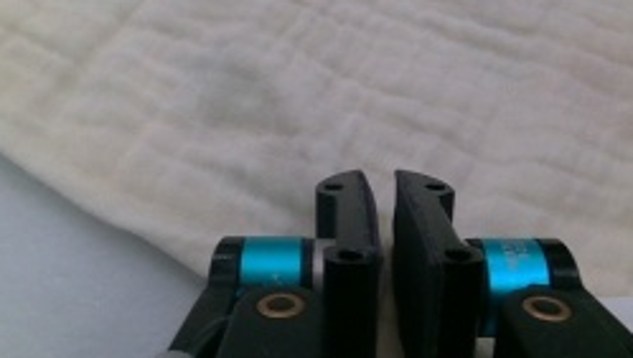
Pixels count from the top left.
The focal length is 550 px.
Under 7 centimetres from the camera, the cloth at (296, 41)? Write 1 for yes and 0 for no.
0
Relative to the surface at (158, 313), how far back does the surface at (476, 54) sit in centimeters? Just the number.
3.5
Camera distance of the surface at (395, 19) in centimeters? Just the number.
14.8
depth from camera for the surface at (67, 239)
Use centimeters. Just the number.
11.5
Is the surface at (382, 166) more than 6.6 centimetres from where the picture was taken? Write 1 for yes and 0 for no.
1
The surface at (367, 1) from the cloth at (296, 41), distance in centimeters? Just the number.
2.5
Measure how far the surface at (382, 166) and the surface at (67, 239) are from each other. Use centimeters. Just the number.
6.9
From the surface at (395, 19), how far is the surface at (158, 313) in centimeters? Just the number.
9.6
